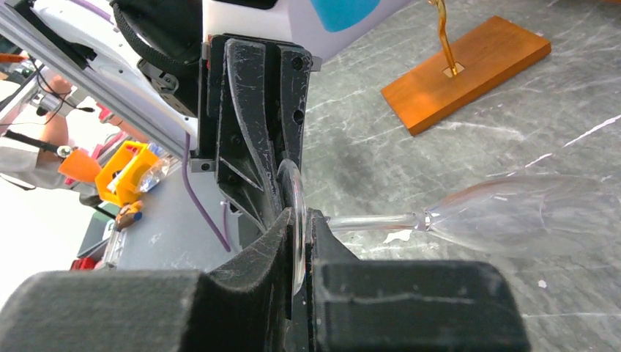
From this vantage point, how far off is point <557, 53> (centimetres)?
approx. 41.9cm

I wonder if point <485, 94> is further away from the camera than point <248, 179>. Reply YES or NO.
YES

What distance separates point <60, 110> from the camera (centimetres)?
approx. 87.0cm

